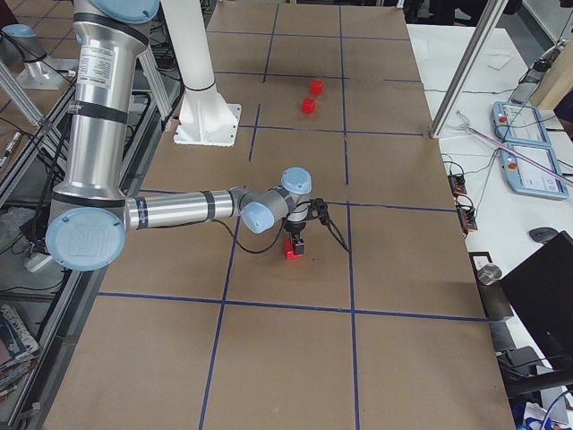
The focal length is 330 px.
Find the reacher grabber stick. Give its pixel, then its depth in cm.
(467, 125), 164.8 cm
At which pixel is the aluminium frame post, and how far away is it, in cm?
(485, 23), 105.0 cm
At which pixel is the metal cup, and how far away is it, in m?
(487, 275), 1.084 m
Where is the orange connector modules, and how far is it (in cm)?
(466, 213), 129.3 cm
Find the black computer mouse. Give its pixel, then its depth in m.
(543, 235), 1.259 m
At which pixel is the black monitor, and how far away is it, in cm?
(540, 292), 85.9 cm
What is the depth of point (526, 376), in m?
0.99
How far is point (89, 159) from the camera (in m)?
0.56
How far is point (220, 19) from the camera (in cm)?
205.5
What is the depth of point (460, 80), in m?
1.21
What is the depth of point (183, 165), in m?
1.35
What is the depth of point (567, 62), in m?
1.53
